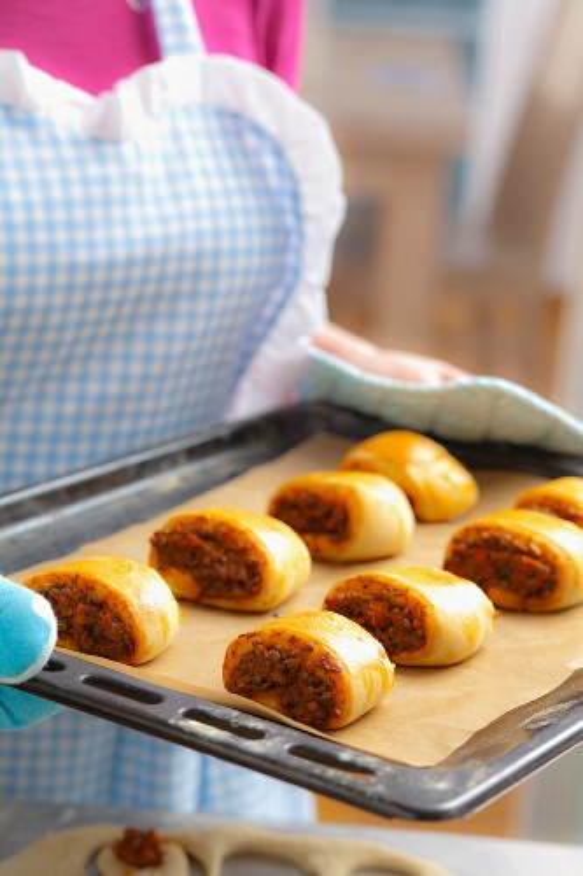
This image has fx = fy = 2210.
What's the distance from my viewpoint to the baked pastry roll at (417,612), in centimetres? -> 93.8 centimeters
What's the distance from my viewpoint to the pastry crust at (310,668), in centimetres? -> 87.1 centimeters
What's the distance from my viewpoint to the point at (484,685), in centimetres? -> 92.6 centimeters
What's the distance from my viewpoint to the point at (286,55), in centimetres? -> 119.6 centimeters
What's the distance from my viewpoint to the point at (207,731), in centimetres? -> 80.4 centimeters
